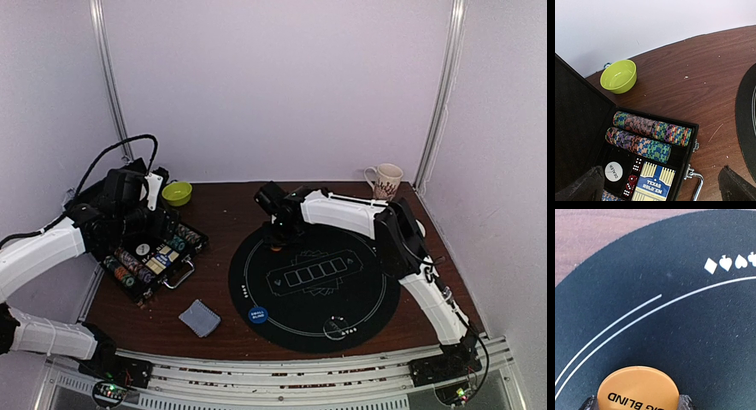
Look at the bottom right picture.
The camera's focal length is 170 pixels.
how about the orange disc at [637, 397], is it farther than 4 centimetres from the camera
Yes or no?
yes
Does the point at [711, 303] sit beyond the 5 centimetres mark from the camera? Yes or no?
yes
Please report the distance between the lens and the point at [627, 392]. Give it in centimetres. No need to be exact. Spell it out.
eight centimetres
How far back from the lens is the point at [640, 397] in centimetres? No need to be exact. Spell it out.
eight centimetres
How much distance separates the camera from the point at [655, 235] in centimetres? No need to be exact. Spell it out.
ten centimetres
